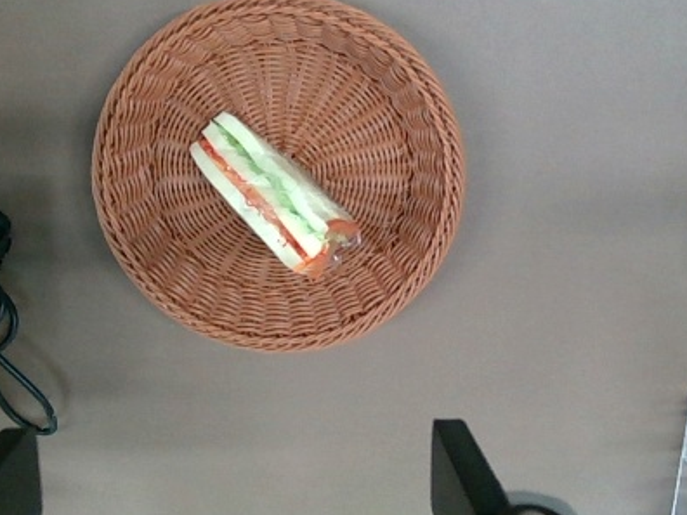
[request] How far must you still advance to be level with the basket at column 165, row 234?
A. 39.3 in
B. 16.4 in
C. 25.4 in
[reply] B. 16.4 in
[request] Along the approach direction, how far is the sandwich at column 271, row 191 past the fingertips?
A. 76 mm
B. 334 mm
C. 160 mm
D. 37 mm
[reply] B. 334 mm
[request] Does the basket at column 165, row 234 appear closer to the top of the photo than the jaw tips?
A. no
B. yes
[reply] B. yes
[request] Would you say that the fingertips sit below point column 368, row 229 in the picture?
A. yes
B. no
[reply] A. yes
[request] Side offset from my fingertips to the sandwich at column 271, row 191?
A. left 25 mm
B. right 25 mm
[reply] A. left 25 mm
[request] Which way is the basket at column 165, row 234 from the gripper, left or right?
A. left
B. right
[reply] A. left
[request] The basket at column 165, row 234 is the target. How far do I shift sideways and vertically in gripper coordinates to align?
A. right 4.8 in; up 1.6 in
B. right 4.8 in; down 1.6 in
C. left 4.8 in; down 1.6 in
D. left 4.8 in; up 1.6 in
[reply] C. left 4.8 in; down 1.6 in
